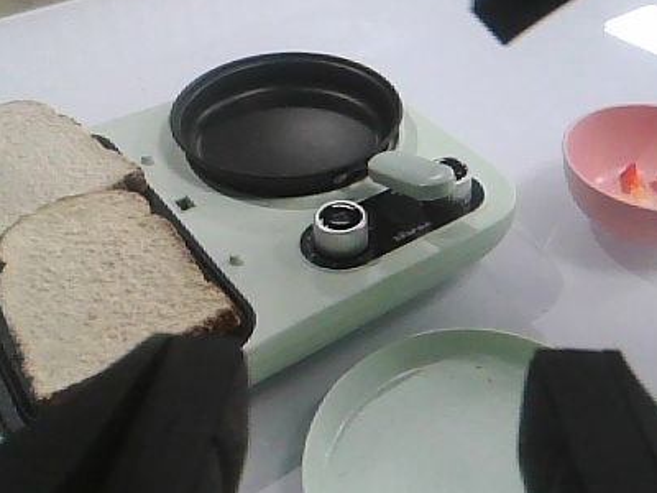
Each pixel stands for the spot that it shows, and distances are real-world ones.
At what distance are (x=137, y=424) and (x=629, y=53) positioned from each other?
0.796 metres

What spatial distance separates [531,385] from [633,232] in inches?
18.74

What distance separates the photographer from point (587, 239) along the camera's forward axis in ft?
1.924

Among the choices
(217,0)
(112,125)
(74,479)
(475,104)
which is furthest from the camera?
(217,0)

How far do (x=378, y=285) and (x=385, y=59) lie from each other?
1.251 feet

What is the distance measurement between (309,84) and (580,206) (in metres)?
0.234

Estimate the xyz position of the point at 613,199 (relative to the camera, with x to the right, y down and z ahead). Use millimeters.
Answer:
(191, -31, 527)

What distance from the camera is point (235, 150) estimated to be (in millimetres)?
586

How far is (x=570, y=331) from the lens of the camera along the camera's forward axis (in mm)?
520

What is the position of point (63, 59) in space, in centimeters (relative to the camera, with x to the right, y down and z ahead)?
(-25.7, -18.2, 80.5)

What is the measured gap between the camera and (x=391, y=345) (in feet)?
1.594

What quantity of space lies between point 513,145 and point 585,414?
0.607 metres

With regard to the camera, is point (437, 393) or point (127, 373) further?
point (437, 393)

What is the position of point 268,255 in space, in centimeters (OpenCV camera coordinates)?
(-3.6, 0.5, 49.6)

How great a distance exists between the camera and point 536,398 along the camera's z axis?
10.6 cm

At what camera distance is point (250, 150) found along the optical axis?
1.921 ft

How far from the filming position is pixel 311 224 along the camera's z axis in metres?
0.515

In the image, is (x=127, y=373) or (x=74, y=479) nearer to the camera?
(x=74, y=479)

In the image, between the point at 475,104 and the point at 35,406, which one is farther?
the point at 475,104

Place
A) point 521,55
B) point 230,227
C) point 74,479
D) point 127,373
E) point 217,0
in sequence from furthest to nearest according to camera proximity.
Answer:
1. point 217,0
2. point 521,55
3. point 230,227
4. point 127,373
5. point 74,479

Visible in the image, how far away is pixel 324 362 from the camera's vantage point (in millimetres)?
507

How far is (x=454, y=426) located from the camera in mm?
464

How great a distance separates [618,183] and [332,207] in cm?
25.5
